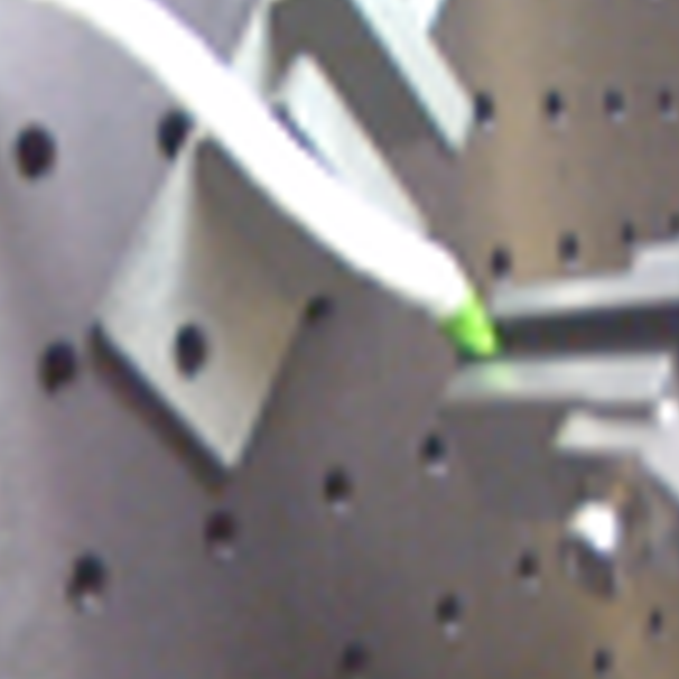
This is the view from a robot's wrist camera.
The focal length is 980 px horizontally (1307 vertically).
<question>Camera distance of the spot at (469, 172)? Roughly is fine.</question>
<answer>195 millimeters</answer>
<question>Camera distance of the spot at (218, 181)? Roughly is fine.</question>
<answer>151 millimeters</answer>
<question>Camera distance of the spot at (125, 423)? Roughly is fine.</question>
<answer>146 millimeters</answer>
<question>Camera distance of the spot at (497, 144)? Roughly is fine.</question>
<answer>201 millimeters</answer>
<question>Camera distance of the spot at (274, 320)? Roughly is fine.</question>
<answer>159 millimeters</answer>
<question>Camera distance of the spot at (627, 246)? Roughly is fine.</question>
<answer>236 millimeters</answer>
